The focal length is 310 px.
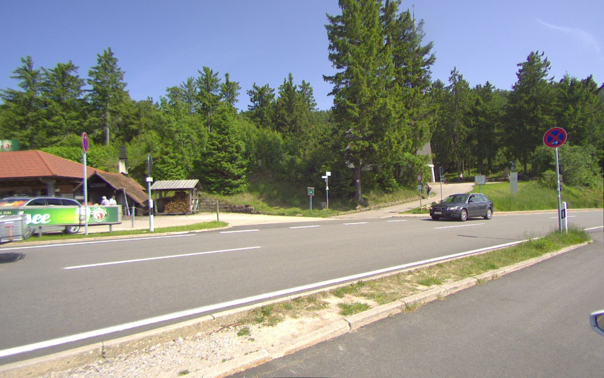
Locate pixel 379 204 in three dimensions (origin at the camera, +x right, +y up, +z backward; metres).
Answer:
(6.76, -1.13, -27.87)

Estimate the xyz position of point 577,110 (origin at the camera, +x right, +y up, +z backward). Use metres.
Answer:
(42.86, 12.17, -48.65)

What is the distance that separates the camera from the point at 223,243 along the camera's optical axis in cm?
824

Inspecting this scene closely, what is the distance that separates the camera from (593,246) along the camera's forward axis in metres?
8.27

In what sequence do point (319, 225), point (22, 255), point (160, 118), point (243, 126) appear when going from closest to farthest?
1. point (22, 255)
2. point (319, 225)
3. point (160, 118)
4. point (243, 126)

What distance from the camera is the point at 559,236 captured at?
8.90 meters

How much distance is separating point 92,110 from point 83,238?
58.2 metres

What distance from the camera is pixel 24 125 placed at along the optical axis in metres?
54.3

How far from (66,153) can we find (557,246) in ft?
147

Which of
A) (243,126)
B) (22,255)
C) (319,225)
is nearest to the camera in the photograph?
(22,255)

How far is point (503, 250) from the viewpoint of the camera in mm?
7063

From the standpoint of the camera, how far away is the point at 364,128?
25.4 metres

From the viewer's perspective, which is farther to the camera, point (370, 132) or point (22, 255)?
point (370, 132)

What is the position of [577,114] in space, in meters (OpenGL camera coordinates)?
(42.05, 11.37, -47.68)

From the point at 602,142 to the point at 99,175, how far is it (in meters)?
74.8

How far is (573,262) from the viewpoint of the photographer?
6564mm

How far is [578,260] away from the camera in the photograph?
21.8ft

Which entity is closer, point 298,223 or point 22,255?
point 22,255

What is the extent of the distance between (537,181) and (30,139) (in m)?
77.2

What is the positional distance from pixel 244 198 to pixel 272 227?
17594mm

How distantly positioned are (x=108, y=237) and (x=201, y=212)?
1677 centimetres

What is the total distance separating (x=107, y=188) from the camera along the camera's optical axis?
85.9 ft

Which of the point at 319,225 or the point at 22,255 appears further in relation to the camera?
the point at 319,225
